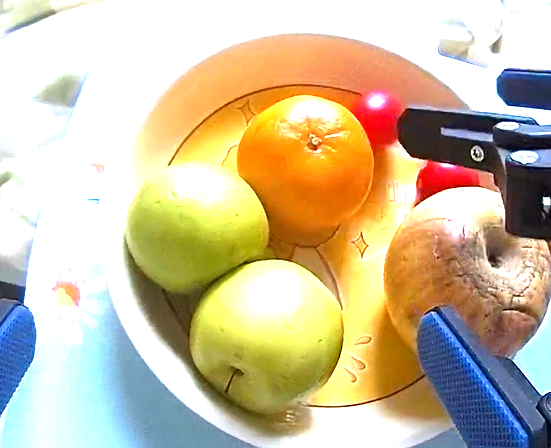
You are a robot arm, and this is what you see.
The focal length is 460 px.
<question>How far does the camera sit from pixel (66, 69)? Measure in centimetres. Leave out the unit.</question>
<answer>38.4</answer>
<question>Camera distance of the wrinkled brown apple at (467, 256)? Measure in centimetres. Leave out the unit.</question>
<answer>14.9</answer>
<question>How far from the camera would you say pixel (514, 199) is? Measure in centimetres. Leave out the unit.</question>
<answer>10.5</answer>
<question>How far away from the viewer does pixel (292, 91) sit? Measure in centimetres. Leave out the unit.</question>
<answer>23.6</answer>
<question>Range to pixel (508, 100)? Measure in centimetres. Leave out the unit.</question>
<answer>19.2</answer>
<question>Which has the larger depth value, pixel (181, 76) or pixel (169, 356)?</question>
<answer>pixel (181, 76)</answer>
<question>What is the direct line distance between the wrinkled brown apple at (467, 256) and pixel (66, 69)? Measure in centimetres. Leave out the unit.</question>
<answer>39.0</answer>
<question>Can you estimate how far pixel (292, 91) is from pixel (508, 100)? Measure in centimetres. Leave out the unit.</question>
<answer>11.3</answer>
